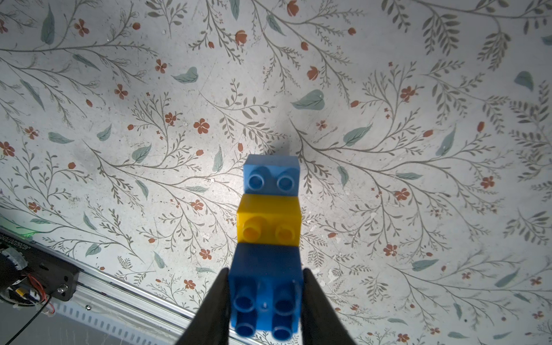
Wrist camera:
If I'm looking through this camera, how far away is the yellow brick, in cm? Close to 9.4 cm.
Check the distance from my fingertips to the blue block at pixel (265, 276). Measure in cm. Approximately 2.1 cm.
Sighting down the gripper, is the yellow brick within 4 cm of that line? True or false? true
